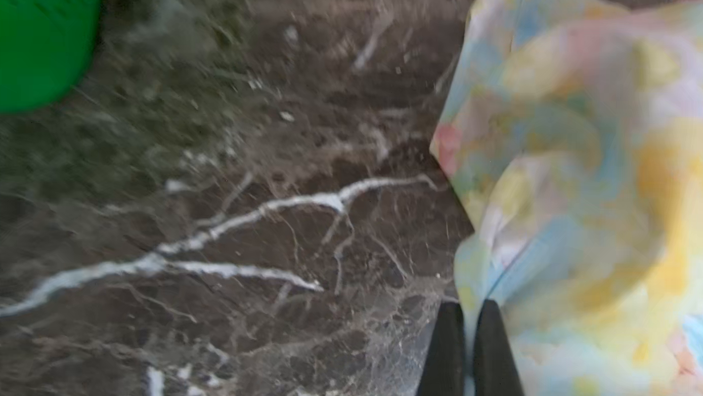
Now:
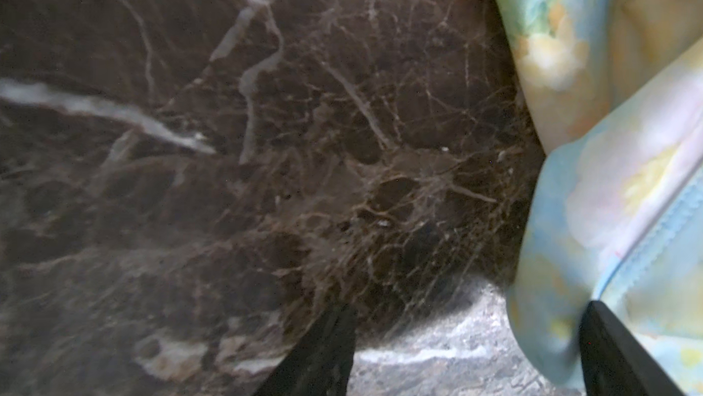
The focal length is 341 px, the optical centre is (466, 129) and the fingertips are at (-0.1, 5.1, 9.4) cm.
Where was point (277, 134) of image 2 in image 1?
[352, 277]
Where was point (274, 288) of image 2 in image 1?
[352, 362]
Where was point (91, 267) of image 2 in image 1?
[270, 353]
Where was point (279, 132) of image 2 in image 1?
[353, 276]
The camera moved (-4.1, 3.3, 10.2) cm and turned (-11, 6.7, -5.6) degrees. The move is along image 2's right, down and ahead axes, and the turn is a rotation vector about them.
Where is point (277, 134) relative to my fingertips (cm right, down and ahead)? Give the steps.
Match in image 1: (352, 277)
Lens distortion: small, but non-square pixels can throw off triangulation
Depth: about 10.1 cm
Right of the camera = (x - centre x) * depth / focal length = (277 - 466) * 10.1 / 341 = -5.6 cm
Down from the camera = (y - centre y) * depth / focal length = (134 - 129) * 10.1 / 341 = 0.1 cm
Offset = (right, down, depth) - fingertips = (-5.6, 0.1, 10.1) - (-0.1, 5.1, 9.4) = (-5.5, -5.0, 0.7) cm
Between the fingers? no
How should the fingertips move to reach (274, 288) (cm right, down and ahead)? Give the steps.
Match in image 1: (352, 362)
Lens distortion: small
With the camera's turn undone = (352, 362) rotated by (11, -6.7, 5.6) degrees = (302, 272)
Shift in x = 302 - 274 = 28 px
Pixels from centre = 302 - 466 = -164 px
Depth = (focal length * move right - pixels from centre * move ahead) / shift = (341 * (-4.1) - (-164) * 10.2) / 28 = (-1398.1 - (-1672.8)) / 28 = 274.7 / 28 = 9.8 cm
Right of the camera: about -5.5 cm
Down from the camera: about 4.3 cm
Offset = (right, down, depth) - fingertips = (-5.5, 4.3, 9.8) - (-0.1, 5.1, 9.4) = (-5.4, -0.8, 0.4) cm
Between the fingers? no
